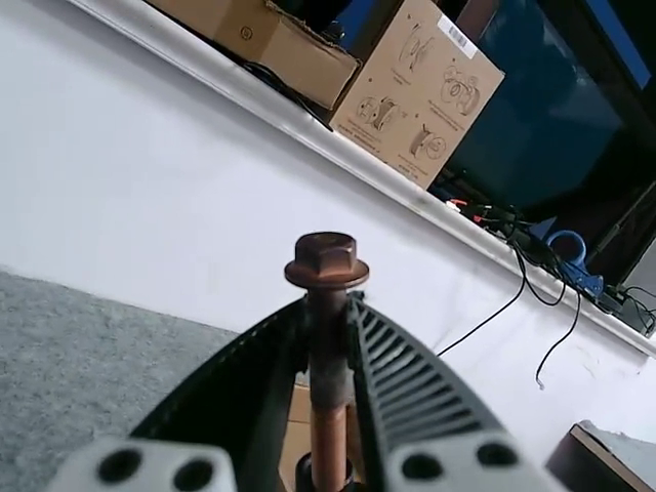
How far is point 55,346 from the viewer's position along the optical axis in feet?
1.10

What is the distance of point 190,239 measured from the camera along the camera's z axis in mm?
501

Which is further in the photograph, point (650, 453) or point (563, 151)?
point (650, 453)

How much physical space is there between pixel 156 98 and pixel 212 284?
0.710ft

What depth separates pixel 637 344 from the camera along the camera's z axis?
42.12 inches

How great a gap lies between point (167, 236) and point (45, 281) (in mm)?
123

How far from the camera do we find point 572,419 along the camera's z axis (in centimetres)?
112.8

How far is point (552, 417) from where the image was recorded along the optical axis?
1078 mm

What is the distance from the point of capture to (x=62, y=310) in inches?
14.78

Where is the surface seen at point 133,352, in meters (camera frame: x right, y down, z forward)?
(-0.158, 0.086, 0.377)

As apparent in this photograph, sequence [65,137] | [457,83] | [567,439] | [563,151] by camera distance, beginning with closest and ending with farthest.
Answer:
[65,137] < [457,83] < [563,151] < [567,439]

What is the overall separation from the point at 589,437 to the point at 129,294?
1.13 metres

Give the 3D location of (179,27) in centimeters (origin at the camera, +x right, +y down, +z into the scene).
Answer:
(-12.4, -18.3, 38.9)

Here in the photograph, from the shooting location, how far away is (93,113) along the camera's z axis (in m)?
0.40

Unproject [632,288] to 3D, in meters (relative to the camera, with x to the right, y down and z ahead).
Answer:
(0.661, 0.093, 1.003)

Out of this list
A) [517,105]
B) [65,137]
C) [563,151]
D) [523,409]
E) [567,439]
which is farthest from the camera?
[567,439]

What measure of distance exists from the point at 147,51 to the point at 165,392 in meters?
0.28

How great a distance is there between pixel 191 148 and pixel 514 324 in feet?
2.16

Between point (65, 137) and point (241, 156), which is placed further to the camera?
point (241, 156)

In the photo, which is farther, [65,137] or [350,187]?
[350,187]

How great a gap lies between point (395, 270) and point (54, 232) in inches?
16.79

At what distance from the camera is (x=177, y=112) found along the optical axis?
433mm

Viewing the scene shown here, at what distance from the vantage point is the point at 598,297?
0.90m
